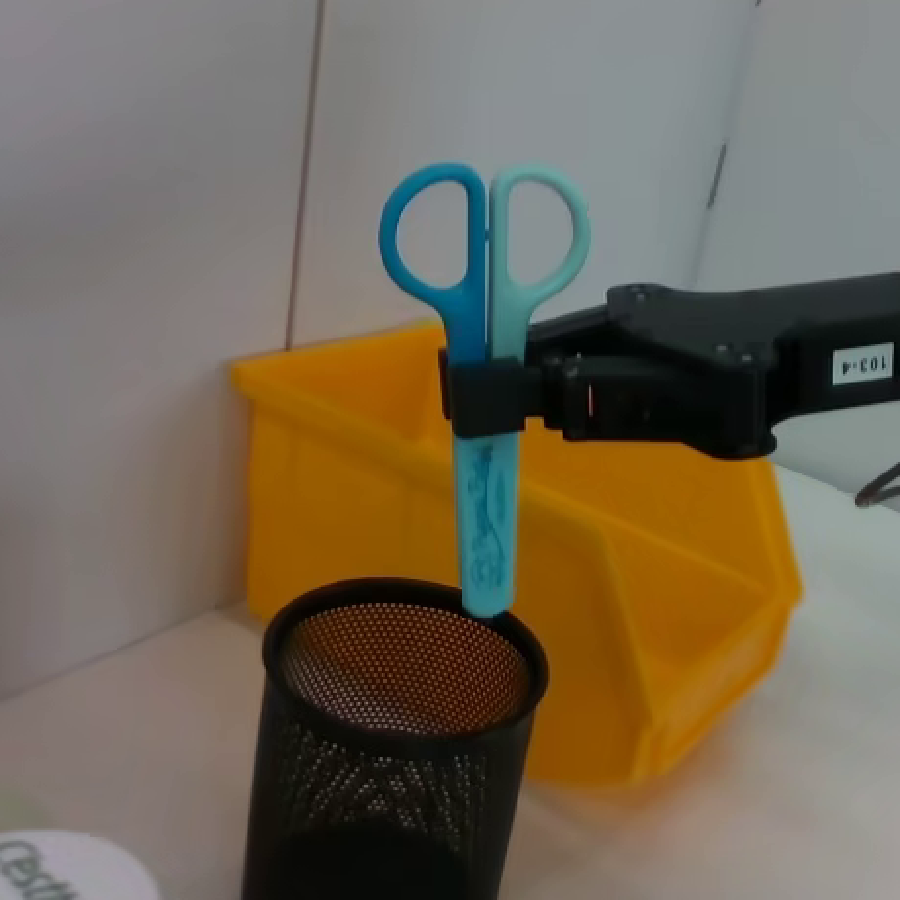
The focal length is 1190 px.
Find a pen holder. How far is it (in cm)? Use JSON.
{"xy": [376, 771], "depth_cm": 31.6}
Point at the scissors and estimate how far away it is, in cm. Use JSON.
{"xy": [484, 312], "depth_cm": 28.7}
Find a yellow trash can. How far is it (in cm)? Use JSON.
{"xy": [658, 582], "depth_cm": 54.8}
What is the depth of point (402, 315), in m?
0.578
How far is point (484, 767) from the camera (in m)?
0.328
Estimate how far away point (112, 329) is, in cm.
43.5
